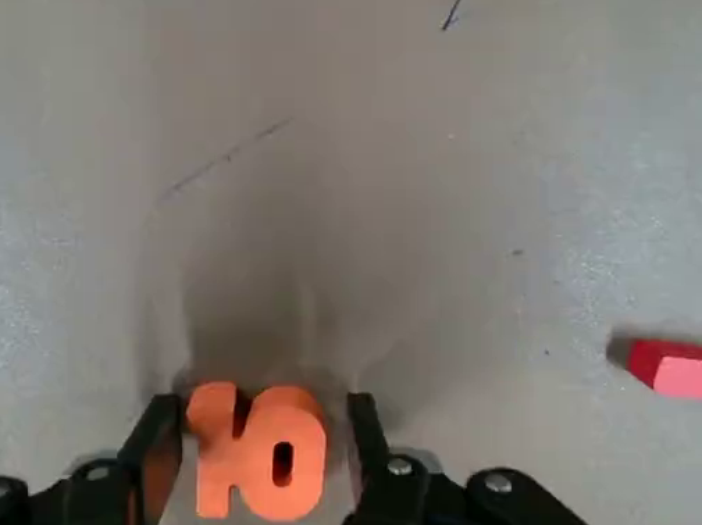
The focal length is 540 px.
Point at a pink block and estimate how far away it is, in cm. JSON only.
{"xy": [679, 370], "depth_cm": 14.7}
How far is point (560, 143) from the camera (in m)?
0.146
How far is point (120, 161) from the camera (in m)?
0.145
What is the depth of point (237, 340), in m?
0.155
